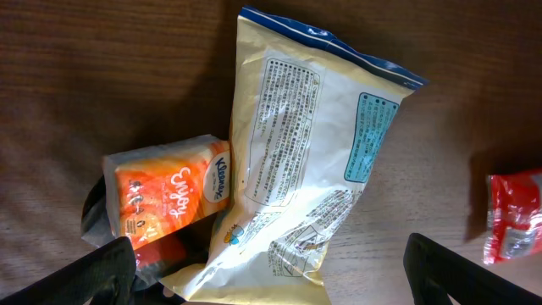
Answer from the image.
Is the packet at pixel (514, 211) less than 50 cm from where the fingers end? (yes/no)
Yes.
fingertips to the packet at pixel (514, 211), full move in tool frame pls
Right 22.8 cm / down 8.9 cm / forward 13.5 cm.
